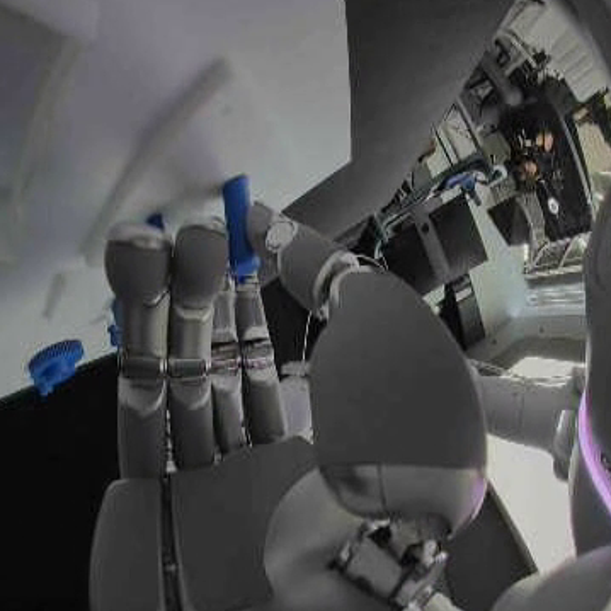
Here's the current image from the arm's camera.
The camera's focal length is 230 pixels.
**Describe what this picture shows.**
A grey robotic hand holds a blue piece near a pale surface, with another blue toothed piece off to the left and a cluttered room in the background.

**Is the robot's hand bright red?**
No, it's grey.

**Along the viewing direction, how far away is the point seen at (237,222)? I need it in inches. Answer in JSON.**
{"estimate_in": 4.4}

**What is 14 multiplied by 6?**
14 multiplied by 6 is 84.

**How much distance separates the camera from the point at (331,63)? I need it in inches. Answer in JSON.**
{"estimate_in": 3.4}

